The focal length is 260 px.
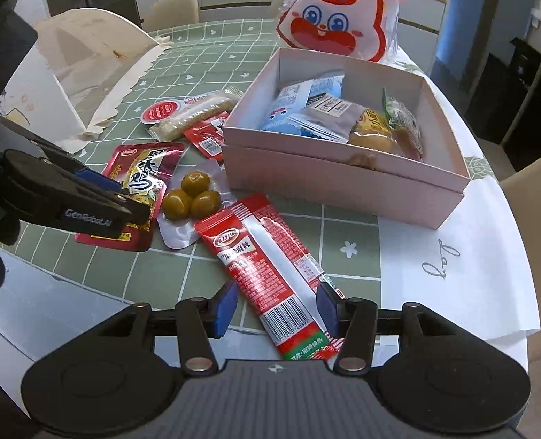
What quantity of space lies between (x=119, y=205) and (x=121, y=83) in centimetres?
40.2

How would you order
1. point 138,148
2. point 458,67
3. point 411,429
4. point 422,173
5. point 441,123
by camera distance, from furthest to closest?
point 458,67, point 138,148, point 441,123, point 422,173, point 411,429

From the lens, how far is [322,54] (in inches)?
11.05

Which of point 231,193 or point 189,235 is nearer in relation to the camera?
point 189,235

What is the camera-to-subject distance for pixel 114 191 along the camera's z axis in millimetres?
206

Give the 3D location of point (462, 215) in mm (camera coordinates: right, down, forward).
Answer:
(195, -6, 213)

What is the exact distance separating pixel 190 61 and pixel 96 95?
0.207 meters

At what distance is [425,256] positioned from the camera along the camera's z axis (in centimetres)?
19.2

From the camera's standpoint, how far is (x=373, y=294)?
7.00 inches

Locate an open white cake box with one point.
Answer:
[74,78]

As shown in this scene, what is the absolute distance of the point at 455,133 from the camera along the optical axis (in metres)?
0.280

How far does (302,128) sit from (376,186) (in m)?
0.072

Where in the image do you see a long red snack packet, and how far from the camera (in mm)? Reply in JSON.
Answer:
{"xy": [269, 269], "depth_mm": 180}

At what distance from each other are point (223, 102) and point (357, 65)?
17.8 cm

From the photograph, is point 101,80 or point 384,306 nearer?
point 384,306

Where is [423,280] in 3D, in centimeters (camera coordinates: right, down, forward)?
(12.4, 4.9, 18.1)

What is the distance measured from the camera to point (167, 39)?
1.780 ft

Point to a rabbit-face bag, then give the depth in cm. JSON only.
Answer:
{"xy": [335, 26], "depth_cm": 32.4}

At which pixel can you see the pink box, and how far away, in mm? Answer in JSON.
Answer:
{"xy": [342, 181], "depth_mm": 195}

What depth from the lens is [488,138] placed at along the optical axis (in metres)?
1.544

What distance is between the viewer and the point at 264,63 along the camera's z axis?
409 millimetres
